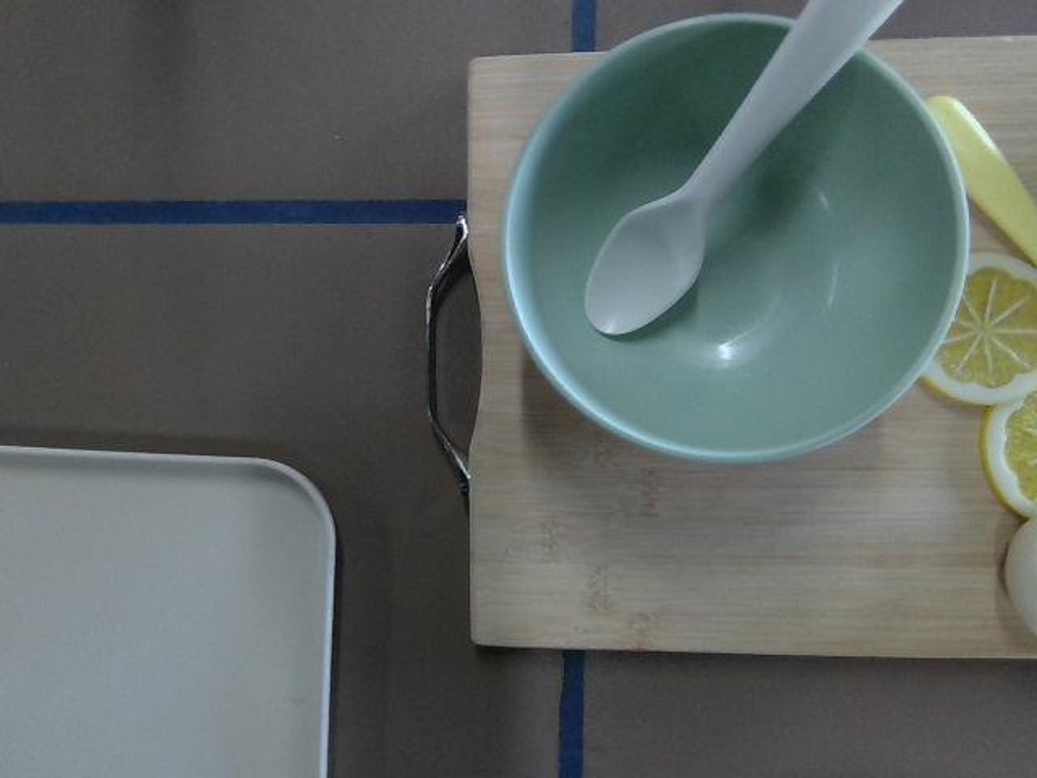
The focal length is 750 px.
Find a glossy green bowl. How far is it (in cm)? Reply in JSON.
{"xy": [815, 315], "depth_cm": 25.8}
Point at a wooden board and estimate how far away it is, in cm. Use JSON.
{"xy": [862, 547], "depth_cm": 28.9}
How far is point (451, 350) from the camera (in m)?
0.32
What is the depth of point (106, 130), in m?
0.33
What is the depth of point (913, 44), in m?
0.29
